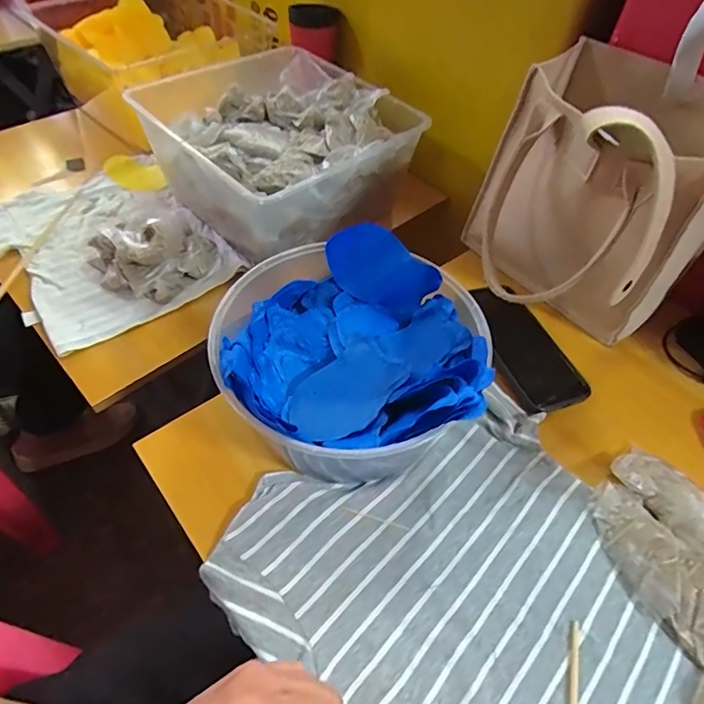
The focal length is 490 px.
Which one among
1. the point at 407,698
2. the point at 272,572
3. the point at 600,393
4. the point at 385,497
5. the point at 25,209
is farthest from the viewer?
the point at 25,209

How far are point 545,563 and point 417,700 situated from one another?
14.4 cm

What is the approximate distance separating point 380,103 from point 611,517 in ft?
1.898

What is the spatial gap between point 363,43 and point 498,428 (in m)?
0.727

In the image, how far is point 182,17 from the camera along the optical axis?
101.5 cm

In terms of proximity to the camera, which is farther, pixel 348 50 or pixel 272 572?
pixel 348 50

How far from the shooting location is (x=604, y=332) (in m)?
0.539

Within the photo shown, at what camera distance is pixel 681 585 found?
0.368 metres

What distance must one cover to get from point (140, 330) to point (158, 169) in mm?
325

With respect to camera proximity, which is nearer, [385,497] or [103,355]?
[385,497]

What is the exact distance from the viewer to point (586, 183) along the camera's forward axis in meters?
0.432

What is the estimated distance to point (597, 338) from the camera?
0.548 meters

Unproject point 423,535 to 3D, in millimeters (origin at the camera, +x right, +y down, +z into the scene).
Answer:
(59, 151, 401)

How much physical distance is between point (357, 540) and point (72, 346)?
0.388m

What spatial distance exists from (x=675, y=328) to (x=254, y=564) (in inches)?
20.82

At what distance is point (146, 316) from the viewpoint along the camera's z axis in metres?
0.584

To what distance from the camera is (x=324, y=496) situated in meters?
0.413

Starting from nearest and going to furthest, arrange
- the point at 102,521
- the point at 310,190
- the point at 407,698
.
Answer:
the point at 407,698, the point at 310,190, the point at 102,521

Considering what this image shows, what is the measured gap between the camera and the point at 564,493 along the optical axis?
430 mm

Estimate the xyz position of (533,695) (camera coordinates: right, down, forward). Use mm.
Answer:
(126, 238, 338)

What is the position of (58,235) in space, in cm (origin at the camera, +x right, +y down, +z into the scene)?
(-39.3, -15.7, 65.5)

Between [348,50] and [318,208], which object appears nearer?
[318,208]

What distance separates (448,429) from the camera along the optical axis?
46.2 cm
